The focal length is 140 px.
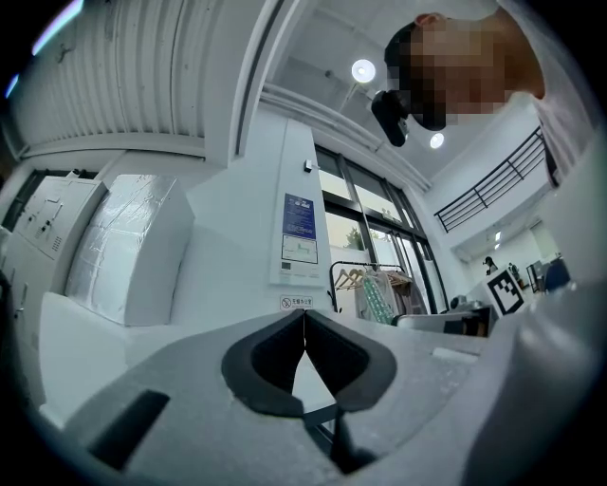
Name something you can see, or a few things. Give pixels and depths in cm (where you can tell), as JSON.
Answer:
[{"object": "small sign", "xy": [300, 302], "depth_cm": 98.3}, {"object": "clothes rack", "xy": [365, 285]}, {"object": "poster", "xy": [299, 242], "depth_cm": 116.2}]

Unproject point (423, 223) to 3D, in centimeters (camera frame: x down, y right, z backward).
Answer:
(-55.8, 397.4, -395.9)

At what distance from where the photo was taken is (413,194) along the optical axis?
4.447m

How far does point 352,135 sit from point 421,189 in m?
4.177

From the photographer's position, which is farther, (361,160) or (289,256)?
(361,160)

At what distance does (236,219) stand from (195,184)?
509mm

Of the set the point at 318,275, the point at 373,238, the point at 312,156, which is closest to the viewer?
the point at 318,275

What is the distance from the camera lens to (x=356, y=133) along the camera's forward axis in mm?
3152

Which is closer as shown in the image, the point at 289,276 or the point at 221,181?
the point at 289,276

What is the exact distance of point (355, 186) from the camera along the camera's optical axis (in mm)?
3079

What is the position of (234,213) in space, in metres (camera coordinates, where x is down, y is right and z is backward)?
(-0.216, -0.552, -1.064)

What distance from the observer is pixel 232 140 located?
1088 millimetres

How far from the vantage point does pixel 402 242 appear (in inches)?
105.75

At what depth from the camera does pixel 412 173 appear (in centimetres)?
431.8

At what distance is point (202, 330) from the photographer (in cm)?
62.8

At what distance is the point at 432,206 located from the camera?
4532mm

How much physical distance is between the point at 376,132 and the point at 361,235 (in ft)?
11.052

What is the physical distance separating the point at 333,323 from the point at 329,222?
80.31 inches
